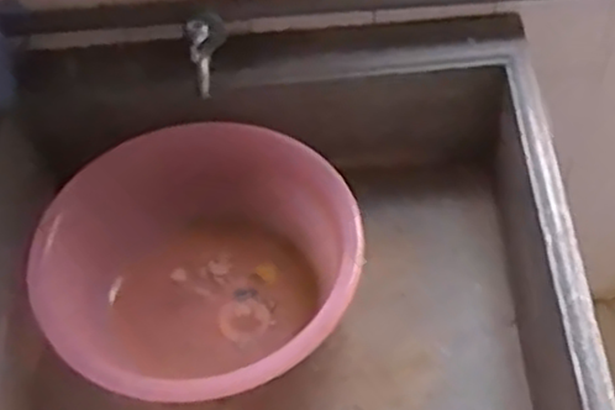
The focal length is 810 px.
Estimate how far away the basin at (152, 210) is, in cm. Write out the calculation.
Edge pixels: (27, 260), (363, 260)
True size: about 39.7 cm
Apparent size = 363 - 27 = 336 px
Distance = focal length * true size / apparent size = 810 * 39.7 / 336 = 95.7 cm
